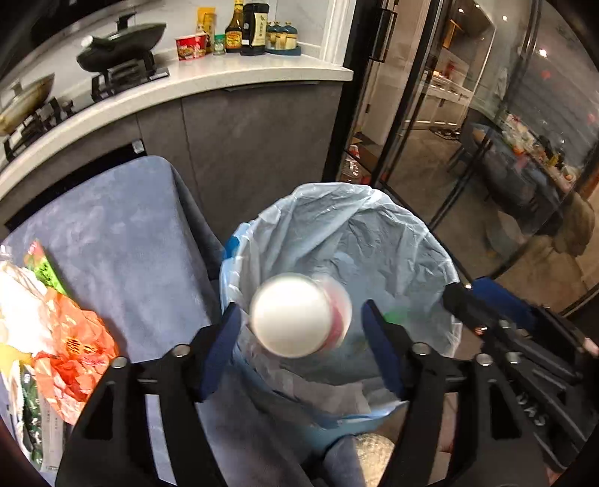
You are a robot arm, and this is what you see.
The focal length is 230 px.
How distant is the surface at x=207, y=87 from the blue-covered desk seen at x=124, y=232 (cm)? 42.4 centimeters
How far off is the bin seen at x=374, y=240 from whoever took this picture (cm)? 32.4 centimeters
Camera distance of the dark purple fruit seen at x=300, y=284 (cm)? This image doesn't seem to have a dark purple fruit in it.
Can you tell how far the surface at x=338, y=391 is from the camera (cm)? 14.3 centimeters
